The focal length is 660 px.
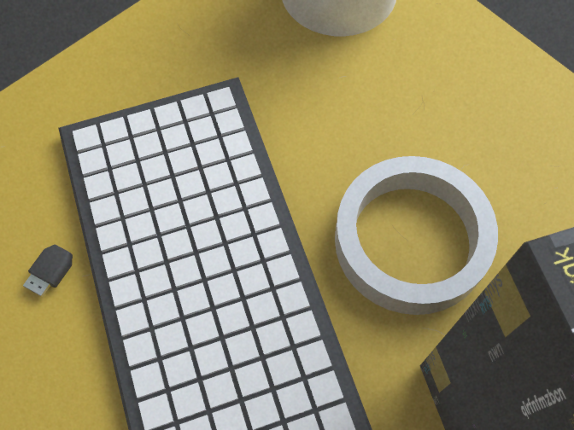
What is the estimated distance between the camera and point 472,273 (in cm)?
39.8

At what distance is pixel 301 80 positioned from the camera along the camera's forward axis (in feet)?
1.596

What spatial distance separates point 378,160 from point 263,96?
9.7 cm

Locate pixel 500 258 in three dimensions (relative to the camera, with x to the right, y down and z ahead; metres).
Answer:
(0.139, 0.028, 0.427)

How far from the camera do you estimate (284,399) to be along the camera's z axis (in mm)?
375

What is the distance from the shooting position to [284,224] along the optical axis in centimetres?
42.3

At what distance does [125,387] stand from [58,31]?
4.044 ft

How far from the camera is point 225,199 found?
42.8 centimetres

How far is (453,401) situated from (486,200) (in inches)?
5.27

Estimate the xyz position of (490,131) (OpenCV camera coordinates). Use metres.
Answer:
(0.144, -0.059, 0.467)

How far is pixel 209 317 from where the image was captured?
1.298ft

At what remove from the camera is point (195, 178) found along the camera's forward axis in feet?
1.425

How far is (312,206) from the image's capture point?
444 millimetres

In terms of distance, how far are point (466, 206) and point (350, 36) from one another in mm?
167

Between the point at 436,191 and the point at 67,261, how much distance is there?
0.799 feet

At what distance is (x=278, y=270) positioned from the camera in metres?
0.408

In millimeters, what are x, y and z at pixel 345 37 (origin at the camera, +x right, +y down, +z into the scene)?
(44, -135, 503)
